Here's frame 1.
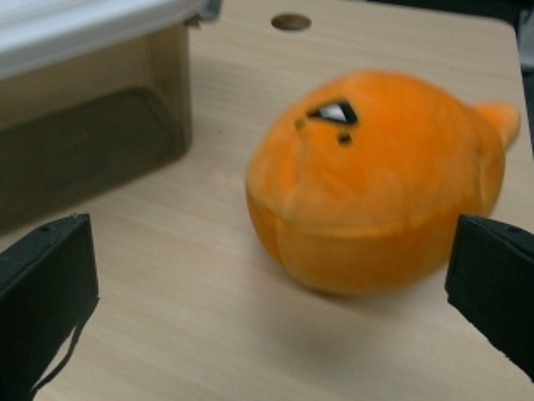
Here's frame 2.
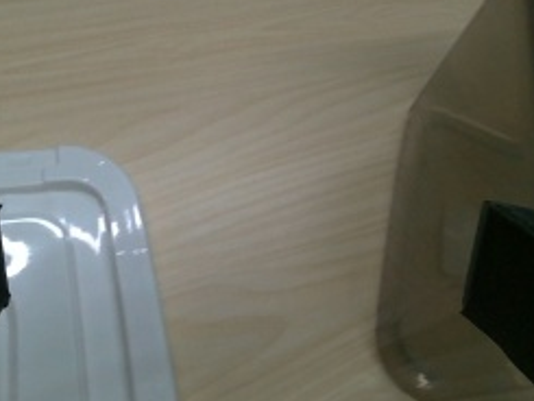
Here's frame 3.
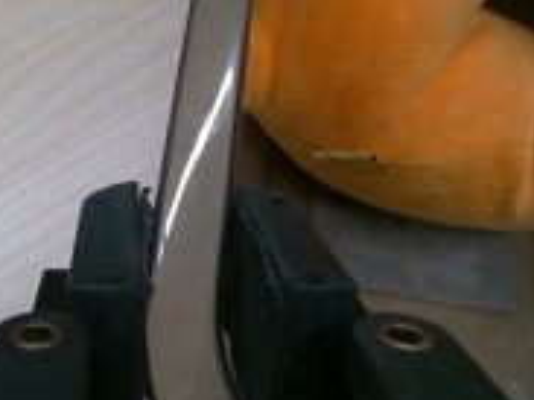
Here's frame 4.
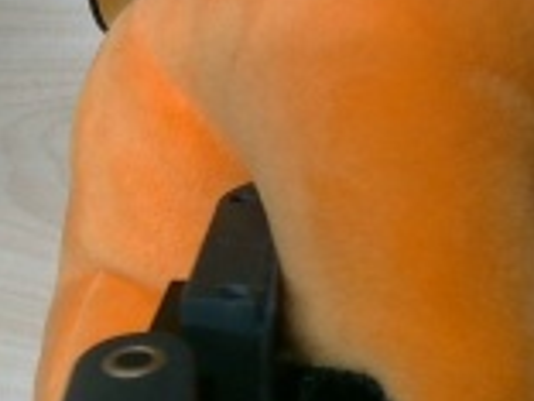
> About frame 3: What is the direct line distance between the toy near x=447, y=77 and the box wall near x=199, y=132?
~4.3 inches.
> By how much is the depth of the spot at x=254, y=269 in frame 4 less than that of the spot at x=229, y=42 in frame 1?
13.2 inches.
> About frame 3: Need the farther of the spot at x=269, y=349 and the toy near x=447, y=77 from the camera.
The toy near x=447, y=77.
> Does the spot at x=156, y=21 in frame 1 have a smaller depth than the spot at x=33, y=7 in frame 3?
Yes.
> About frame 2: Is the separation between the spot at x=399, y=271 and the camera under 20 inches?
Yes.
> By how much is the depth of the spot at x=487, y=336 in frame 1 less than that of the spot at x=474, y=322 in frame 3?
6.1 inches.
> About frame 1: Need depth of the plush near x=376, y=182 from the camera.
~6.1 inches.
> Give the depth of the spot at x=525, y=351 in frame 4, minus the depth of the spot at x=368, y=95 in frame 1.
-3.9 inches.
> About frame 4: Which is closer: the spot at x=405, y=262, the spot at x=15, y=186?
The spot at x=405, y=262.
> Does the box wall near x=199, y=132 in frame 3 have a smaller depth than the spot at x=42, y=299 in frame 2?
Yes.
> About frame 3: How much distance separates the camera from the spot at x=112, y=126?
~9.6 inches.
